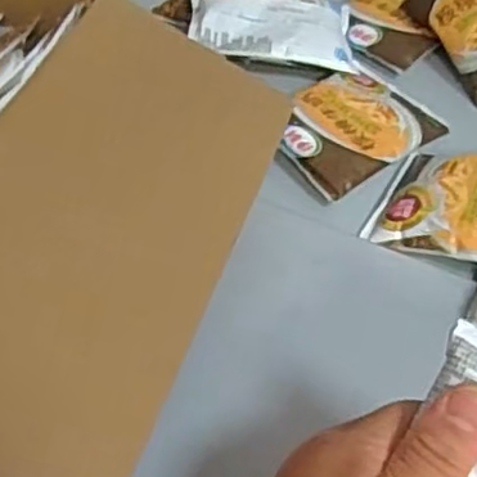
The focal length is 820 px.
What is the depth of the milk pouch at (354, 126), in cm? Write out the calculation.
Edge pixels: (303, 176), (421, 105)
Physical span ≈ 9.8 cm
Span in pixels = √((421 − 303)² + (176 − 105)²) = 138 px
Distance = focal length × physical span / span in pixels = 820 × 9.8 / 138 = 58.2 cm
